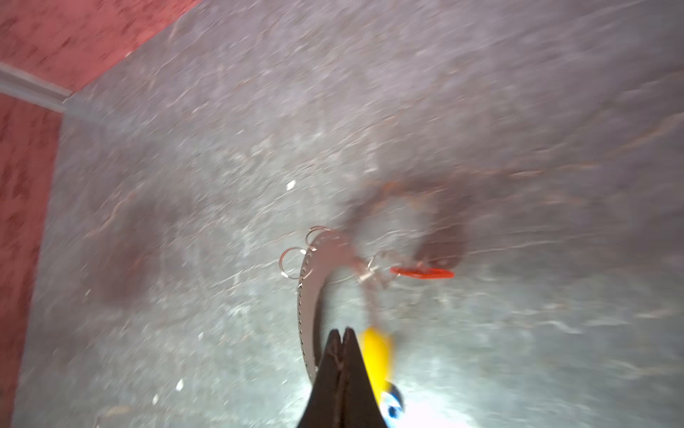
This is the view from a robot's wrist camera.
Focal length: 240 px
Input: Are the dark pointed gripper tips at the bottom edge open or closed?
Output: Closed, or very nearly closed
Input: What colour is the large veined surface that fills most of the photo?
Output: The veined surface is mostly grey.
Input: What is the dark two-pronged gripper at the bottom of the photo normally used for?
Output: It is used for grasping and picking up objects.
Input: hey which is further back, the spot at [421, 272] or the spot at [133, 403]
Output: the spot at [133, 403]
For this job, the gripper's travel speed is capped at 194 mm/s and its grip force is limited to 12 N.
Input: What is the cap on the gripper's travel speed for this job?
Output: The travel speed is capped at 194 mm/s.
